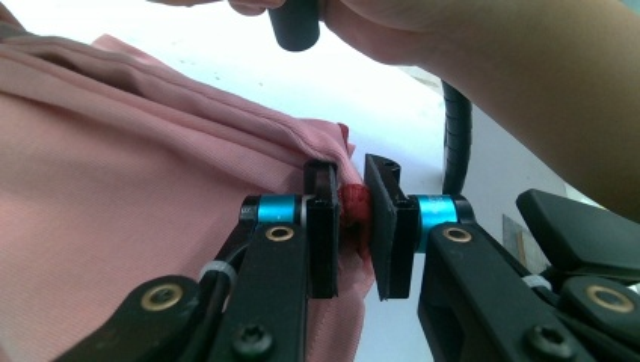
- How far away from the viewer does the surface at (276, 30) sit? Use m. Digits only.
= 0.159
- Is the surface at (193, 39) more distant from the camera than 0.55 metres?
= no
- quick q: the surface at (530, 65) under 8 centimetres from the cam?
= no
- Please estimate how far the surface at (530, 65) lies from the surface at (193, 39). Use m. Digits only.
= 0.237
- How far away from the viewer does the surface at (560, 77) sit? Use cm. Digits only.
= 13.9
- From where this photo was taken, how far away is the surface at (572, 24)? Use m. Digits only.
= 0.130
